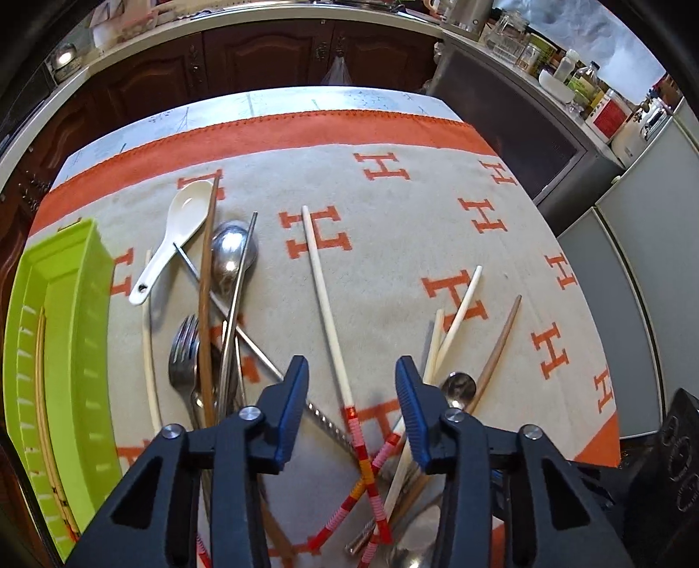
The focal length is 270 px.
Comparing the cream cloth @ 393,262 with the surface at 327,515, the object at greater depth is the cream cloth @ 393,262.
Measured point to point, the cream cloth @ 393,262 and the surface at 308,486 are 7in apart.
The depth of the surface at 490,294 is 8in.
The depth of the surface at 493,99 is 20in.
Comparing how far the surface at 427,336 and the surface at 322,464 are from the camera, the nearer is the surface at 322,464.
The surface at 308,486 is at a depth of 5in.
